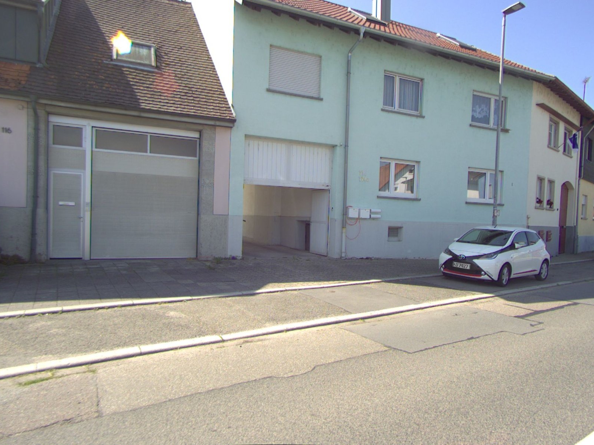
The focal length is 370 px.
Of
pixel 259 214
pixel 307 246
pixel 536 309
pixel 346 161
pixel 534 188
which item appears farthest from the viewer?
pixel 534 188

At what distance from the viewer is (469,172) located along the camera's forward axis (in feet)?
50.7

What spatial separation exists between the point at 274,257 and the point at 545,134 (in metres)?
15.8

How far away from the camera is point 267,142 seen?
444 inches

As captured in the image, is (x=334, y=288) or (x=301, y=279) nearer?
(x=334, y=288)

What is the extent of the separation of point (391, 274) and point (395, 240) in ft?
12.5

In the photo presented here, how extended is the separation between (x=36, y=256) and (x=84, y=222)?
135 cm

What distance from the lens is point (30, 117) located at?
8.33 metres

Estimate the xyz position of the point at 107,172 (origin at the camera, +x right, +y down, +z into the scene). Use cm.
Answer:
(-506, -128, 947)

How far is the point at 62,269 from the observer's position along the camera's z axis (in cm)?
740

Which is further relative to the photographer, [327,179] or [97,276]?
[327,179]

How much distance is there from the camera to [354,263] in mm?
10845

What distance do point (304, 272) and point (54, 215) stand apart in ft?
21.3

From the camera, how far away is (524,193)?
53.0 feet

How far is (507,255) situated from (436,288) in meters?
2.75

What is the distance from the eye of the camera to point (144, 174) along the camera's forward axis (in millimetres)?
9887

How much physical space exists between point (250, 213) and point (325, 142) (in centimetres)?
668

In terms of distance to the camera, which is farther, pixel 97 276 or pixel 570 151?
pixel 570 151

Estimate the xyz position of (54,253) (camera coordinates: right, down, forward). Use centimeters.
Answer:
(-630, 76, 916)

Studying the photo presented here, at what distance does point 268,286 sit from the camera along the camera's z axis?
743cm

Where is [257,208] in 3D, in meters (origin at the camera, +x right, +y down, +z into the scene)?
(-1.80, -0.61, 16.19)

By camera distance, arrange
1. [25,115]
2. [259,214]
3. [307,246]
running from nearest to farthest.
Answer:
1. [25,115]
2. [307,246]
3. [259,214]

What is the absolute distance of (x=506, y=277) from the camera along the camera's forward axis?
1056 cm
